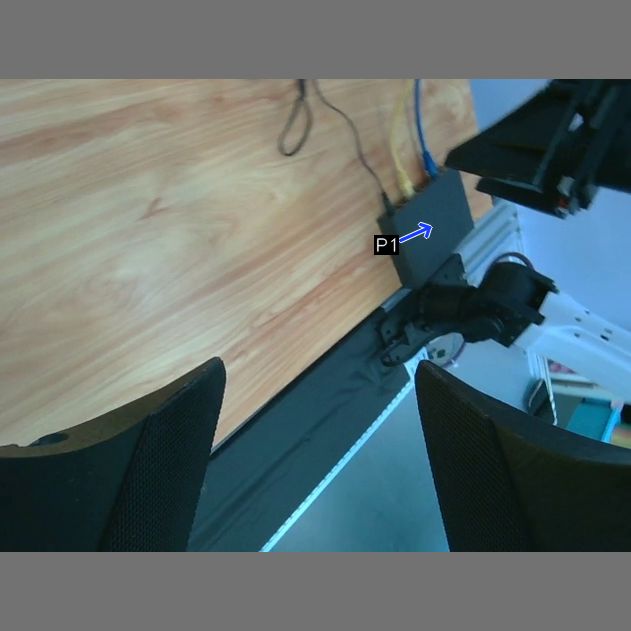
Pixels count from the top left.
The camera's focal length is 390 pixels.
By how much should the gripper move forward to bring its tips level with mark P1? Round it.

33 cm

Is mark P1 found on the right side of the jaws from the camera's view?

yep

